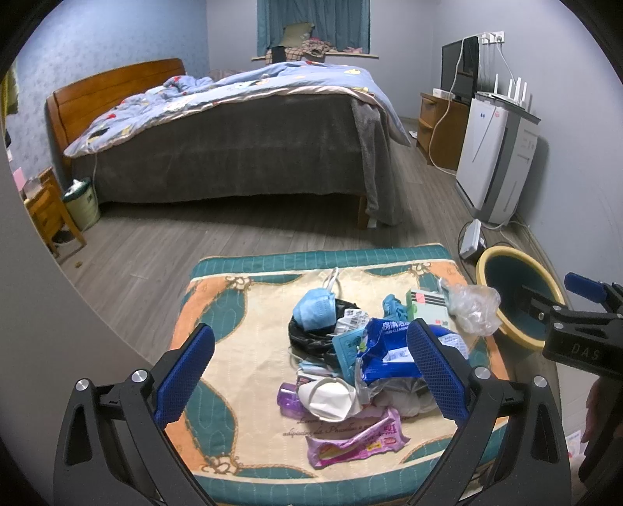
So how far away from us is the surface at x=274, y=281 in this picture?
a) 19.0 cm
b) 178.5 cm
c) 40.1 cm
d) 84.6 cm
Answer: c
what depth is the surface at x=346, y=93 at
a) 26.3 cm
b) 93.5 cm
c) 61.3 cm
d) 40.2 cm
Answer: c
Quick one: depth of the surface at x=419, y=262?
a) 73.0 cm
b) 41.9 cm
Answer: b
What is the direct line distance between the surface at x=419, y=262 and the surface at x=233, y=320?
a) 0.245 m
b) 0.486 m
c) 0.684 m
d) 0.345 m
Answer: d
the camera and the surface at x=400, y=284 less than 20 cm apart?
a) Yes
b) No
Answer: b
